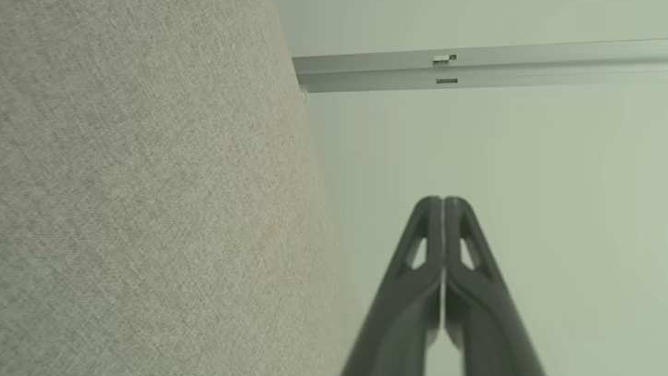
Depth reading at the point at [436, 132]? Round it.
31 inches
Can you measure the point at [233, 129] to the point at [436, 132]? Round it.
22 inches
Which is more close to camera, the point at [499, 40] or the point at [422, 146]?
The point at [499, 40]
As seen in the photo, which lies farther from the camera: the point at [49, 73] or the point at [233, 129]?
The point at [233, 129]
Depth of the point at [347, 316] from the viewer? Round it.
21 inches
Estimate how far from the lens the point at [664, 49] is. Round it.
23 inches
